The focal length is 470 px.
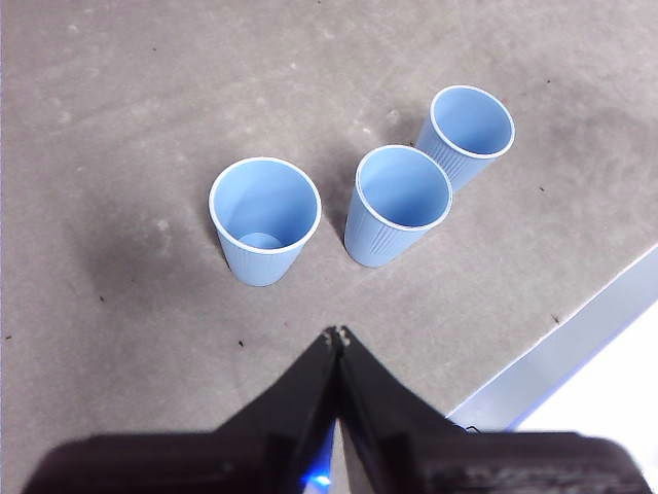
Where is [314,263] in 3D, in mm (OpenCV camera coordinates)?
(-23, 16, 460)

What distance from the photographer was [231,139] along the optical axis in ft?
1.646

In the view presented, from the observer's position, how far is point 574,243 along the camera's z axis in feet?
1.758

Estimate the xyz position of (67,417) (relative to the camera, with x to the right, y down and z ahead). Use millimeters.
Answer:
(-207, 131, 361)

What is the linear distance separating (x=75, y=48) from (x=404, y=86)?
37.8 cm

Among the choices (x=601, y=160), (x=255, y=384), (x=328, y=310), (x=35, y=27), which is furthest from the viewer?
(x=601, y=160)

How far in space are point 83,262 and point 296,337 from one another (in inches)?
7.81

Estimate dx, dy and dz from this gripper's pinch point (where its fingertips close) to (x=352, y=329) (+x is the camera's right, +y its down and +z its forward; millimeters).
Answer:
(13, 48, 315)

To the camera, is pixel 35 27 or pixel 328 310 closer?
pixel 328 310

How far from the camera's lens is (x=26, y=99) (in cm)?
47.1

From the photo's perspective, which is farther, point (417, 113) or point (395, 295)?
point (417, 113)

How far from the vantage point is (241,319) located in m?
0.420

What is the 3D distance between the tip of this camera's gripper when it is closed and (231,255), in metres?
0.262

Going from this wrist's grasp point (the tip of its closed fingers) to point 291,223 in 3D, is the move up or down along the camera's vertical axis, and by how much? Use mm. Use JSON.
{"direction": "up", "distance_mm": 51}

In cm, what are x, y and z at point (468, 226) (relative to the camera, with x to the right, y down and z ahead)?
(14.5, -2.3, 51.6)

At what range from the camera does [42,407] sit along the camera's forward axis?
361mm

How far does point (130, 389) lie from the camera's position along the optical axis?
378 mm

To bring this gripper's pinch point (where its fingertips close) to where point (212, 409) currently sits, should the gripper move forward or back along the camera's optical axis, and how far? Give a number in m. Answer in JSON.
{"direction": "forward", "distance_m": 0.261}

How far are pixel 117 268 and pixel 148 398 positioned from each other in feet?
0.391

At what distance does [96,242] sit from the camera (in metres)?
0.423

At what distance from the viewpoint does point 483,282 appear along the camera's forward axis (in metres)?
0.489

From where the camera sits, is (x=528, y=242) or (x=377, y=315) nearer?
(x=377, y=315)

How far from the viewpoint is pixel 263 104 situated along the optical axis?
1.741ft

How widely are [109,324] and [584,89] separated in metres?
0.663

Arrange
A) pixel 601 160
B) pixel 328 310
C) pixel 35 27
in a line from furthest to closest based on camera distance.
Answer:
1. pixel 601 160
2. pixel 35 27
3. pixel 328 310

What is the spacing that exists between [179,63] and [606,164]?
0.537 meters

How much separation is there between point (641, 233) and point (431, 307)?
0.980ft
